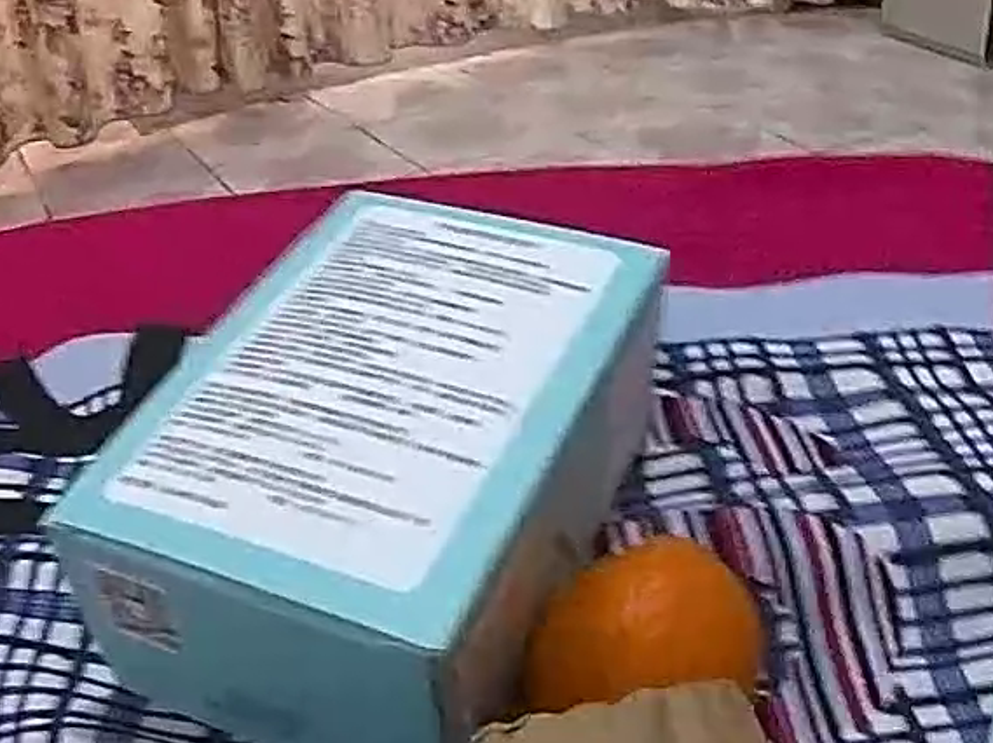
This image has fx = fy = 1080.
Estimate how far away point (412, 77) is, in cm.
216.9
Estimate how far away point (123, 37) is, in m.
1.813
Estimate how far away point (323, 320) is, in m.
0.186
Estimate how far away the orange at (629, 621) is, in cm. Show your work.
Actual size ≈ 3.6 cm
Opposite edges: (533, 631), (758, 608)
Size in the image = √((758 - 533)² + (631 - 608)²) = 226 px
Depth = focal length × actual size / size in the image = 1080 × 3.6 / 226 = 17.2 cm
